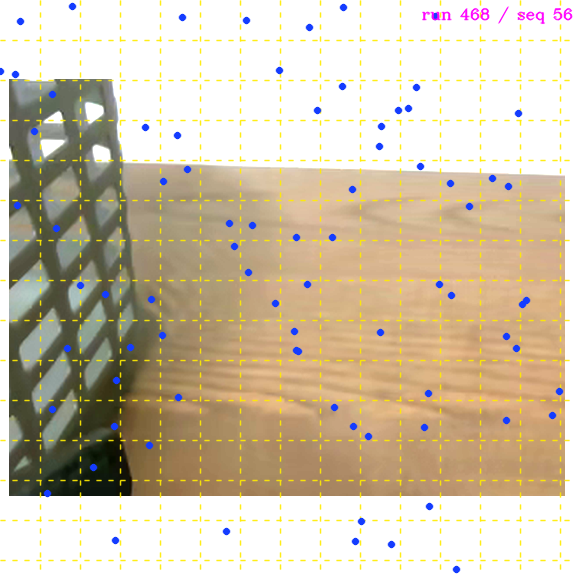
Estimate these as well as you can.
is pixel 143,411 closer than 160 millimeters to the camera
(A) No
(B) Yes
(A) No
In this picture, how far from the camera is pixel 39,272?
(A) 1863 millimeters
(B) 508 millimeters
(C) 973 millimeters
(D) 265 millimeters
(D) 265 millimeters
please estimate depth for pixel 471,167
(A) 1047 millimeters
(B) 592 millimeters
(B) 592 millimeters
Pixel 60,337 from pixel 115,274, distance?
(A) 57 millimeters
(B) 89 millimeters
(A) 57 millimeters
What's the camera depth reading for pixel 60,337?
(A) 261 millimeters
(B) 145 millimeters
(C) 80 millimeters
(A) 261 millimeters
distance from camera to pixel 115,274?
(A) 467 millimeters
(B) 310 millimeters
(B) 310 millimeters
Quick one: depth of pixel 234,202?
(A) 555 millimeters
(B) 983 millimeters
(A) 555 millimeters
